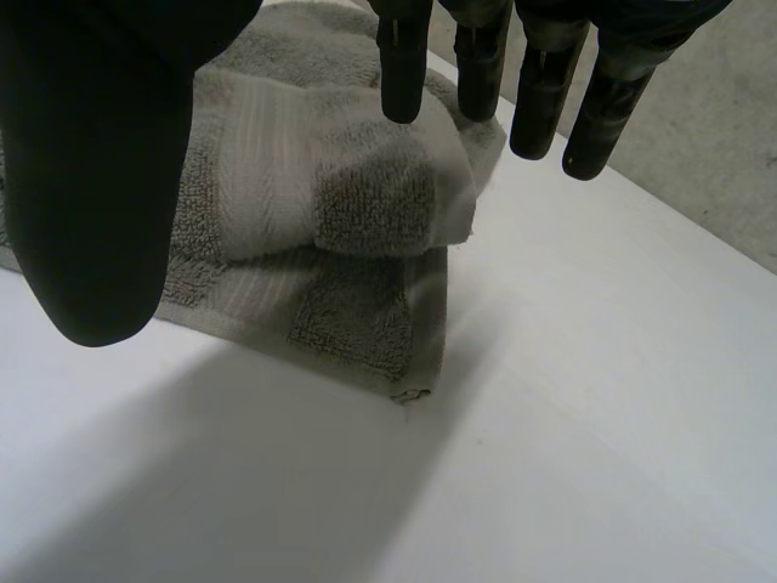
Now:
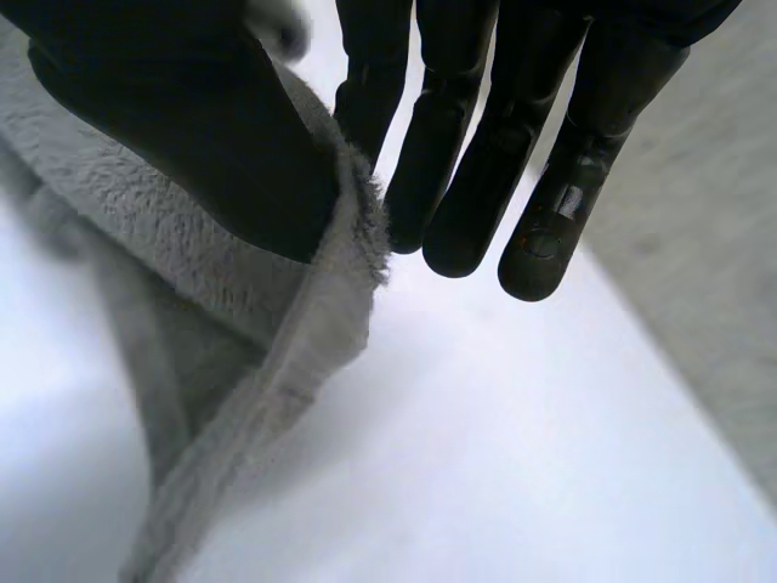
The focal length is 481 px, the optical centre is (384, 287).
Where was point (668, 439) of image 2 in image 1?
[710, 265]
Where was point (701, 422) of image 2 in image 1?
[728, 248]
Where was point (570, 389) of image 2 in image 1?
[604, 236]
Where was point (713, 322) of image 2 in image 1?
[703, 146]
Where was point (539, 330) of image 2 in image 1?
[549, 193]
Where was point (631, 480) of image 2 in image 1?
[702, 301]
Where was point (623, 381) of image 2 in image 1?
[646, 225]
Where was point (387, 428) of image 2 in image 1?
[452, 290]
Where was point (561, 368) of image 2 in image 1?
[587, 220]
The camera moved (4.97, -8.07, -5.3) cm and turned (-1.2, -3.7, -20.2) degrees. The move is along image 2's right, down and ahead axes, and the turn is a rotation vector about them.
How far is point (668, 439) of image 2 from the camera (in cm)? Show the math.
Same point in image 1: (710, 265)
Lens distortion: small
Without the rotation = (710, 265) rotated by (1.2, 3.7, 20.2) degrees = (745, 379)
Disparity in x = 745 - 668 = 77 px
Pixels from centre = 745 - 384 = 361 px
Depth = (focal length * move right - pixels from centre * move ahead) / disparity = (481 * 4.97 - 361 * (-5.3)) / 77 = (2390.57 - (-1913.3)) / 77 = 4303.87 / 77 = 55.9 cm
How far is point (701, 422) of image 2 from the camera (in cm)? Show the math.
Same point in image 1: (728, 248)
Lens distortion: small
Without the rotation = (728, 248) rotated by (1.2, 3.7, 20.2) degrees = (770, 369)
Disparity in x = 770 - 701 = 69 px
Pixels from centre = 770 - 384 = 386 px
Depth = (focal length * move right - pixels from centre * move ahead) / disparity = (481 * 4.97 - 386 * (-5.3)) / 69 = (2390.57 - (-2045.8)) / 69 = 4436.37 / 69 = 64.3 cm
